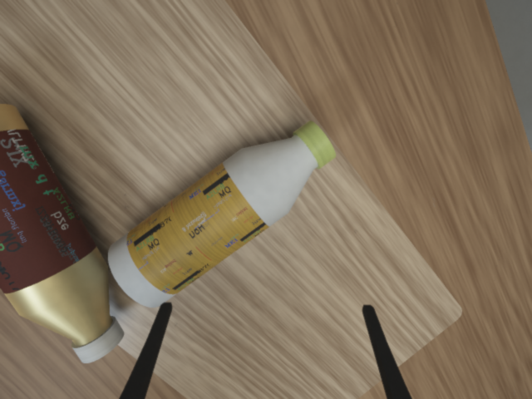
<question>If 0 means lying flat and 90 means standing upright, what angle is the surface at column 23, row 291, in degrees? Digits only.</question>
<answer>6</answer>
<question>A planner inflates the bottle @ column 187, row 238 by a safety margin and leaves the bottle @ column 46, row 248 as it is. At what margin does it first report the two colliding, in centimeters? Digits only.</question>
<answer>1.3</answer>
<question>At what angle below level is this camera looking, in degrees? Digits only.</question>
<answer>75</answer>
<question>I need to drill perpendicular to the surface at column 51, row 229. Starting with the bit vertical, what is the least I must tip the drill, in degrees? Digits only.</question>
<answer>54</answer>
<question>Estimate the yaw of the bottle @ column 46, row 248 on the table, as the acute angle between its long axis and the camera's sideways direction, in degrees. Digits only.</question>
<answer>69</answer>
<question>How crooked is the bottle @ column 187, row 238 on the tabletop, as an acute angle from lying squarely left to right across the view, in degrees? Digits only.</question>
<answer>36</answer>
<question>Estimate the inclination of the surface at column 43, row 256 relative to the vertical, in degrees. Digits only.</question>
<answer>57</answer>
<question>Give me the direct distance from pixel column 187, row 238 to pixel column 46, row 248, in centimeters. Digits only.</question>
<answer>8.0</answer>
